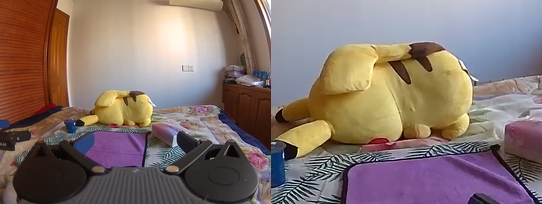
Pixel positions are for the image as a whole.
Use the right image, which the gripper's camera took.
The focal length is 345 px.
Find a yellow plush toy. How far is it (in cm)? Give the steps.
Position in the image: (383, 97)
Opposite edges: (308, 95), (473, 91)
Span in pixels = sqrt((473 - 308)^2 + (95 - 91)^2) = 165 px
Real span: about 36.6 cm
Depth = focal length * real span / span in pixels = 345 * 36.6 / 165 = 76.5 cm
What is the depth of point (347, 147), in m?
0.719
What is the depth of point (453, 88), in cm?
72.6
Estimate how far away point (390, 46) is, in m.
0.754
